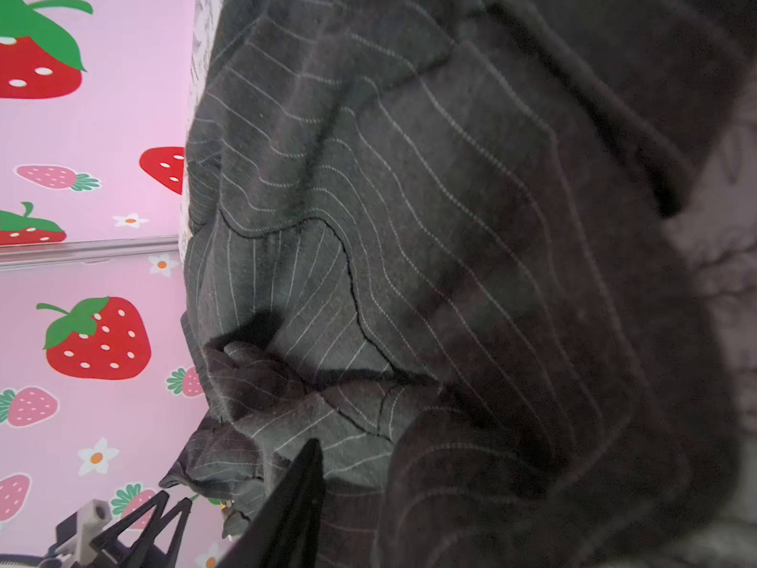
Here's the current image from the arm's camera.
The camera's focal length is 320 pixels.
what sideways move puts the gripper in line with the cloth at pixel <453, 209>?
=> It's 0.016 m to the right.
how far ahead along the gripper direction is the cloth at pixel <453, 209>
=> About 0.010 m, forward only.
